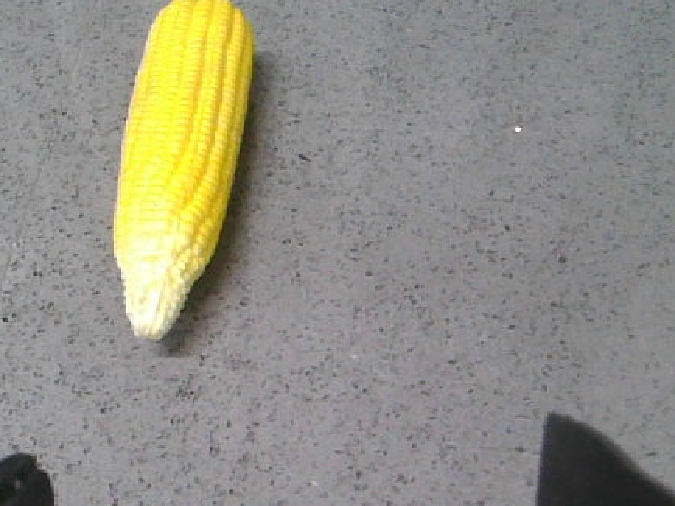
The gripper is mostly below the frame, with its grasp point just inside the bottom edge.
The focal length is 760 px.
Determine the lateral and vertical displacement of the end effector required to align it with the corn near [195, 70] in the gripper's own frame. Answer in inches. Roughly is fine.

2 in to the left / 2 in up

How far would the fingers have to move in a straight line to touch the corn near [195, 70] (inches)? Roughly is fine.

10 in

